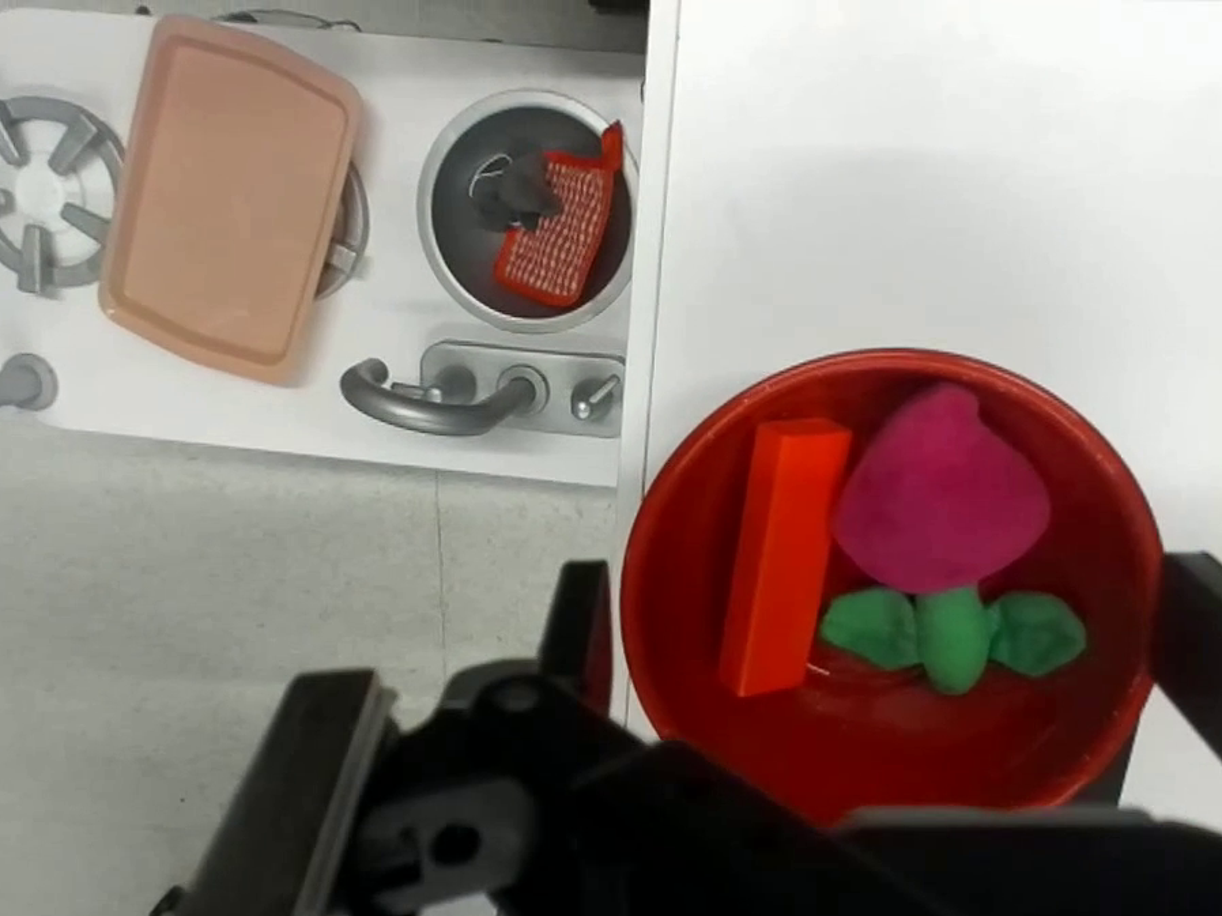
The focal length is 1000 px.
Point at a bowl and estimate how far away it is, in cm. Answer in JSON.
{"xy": [926, 764], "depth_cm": 31.9}
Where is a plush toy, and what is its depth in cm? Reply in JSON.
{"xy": [943, 523], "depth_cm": 30.3}
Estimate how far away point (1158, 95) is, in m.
0.303
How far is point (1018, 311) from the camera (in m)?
0.323
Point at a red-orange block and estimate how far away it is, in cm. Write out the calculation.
Location: (781, 558)
Edge pixels: (757, 695), (807, 417)
Apparent size = √((807 − 757)² + (695 − 417)²) = 282 px
Real size ≈ 9.2 cm
Depth = focal length × real size / apparent size = 1000 × 9.2 / 282 = 32.6 cm
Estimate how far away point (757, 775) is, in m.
0.311
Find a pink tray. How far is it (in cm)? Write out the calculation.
Location: (230, 203)
Edge pixels: (122, 175), (339, 227)
Apparent size = √((339 − 122)² + (227 − 175)²) = 223 px
Real size ≈ 15.8 cm
Depth = focal length × real size / apparent size = 1000 × 15.8 / 223 = 70.9 cm
